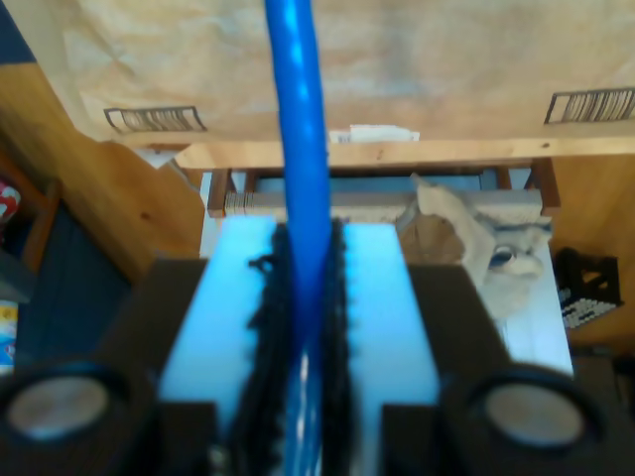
> Which is nearest the camera out of the spot at (524, 248) and the spot at (591, 90)?
The spot at (591, 90).
> which one closer to camera, the spot at (599, 208) or the spot at (110, 76)?
The spot at (110, 76).
